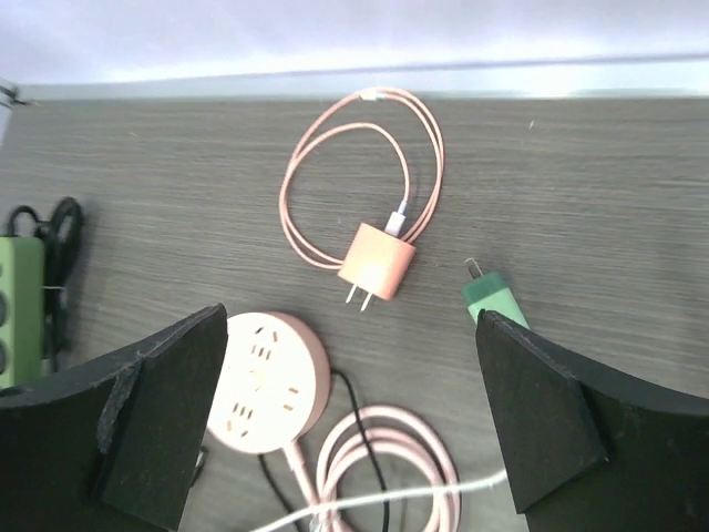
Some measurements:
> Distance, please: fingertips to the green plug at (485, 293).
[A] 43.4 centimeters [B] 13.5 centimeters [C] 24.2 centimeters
[B] 13.5 centimeters
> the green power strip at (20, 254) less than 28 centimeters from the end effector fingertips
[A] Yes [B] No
[B] No
